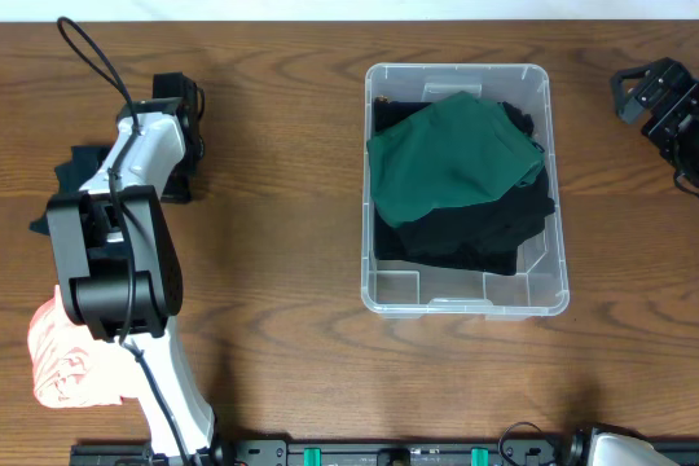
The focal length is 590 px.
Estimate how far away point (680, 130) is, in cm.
55.2
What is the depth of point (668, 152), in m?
0.563
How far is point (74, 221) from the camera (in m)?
0.520
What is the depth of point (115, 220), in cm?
55.4
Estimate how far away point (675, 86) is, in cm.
54.9
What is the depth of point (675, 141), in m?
0.558
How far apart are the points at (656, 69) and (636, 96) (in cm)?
3.1
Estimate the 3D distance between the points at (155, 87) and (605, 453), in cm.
70.4
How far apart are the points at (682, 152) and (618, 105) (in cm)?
7.4
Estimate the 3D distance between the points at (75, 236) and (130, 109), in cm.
23.1
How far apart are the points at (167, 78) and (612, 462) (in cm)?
70.8
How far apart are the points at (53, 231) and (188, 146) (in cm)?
23.7
